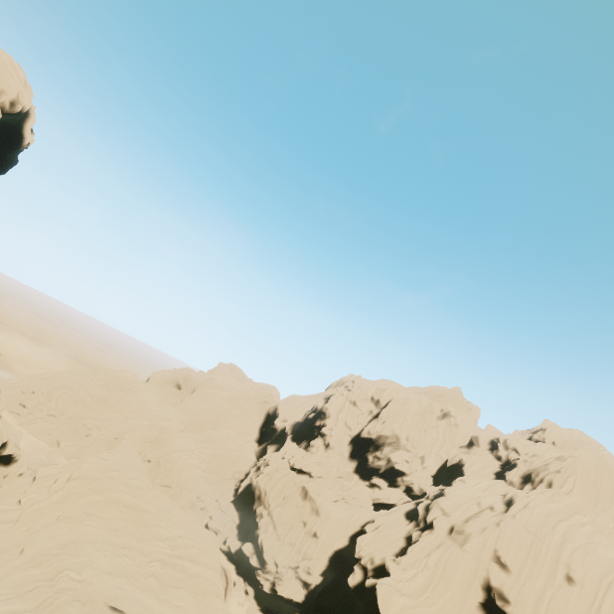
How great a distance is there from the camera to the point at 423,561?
118 ft

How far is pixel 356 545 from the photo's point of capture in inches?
1708

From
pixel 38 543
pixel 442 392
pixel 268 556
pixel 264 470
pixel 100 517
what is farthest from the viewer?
pixel 442 392

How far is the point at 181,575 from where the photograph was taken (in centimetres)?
3407

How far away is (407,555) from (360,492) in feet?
75.4

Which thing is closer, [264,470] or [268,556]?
[268,556]

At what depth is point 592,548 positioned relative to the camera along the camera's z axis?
3249cm

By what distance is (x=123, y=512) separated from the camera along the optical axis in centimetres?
3520

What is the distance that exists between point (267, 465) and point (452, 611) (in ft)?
116

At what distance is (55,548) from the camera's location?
95.6 ft

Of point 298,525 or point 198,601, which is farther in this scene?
point 298,525

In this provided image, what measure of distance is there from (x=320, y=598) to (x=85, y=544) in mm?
30120

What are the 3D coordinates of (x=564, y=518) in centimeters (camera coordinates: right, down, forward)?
(2972, 2442, 3646)

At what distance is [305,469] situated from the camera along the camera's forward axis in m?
55.2

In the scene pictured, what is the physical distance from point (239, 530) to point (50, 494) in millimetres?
33373

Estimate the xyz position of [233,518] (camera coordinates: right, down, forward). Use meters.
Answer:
(-13.22, 38.46, 57.64)

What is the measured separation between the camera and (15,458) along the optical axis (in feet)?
141

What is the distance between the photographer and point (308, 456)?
58.1m

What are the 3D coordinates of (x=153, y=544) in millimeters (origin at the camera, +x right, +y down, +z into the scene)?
(-16702, 26005, 34618)

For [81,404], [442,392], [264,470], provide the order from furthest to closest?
[442,392] > [81,404] > [264,470]

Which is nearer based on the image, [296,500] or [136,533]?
[136,533]

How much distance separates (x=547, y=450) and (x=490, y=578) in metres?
29.9

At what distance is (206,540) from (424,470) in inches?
1616
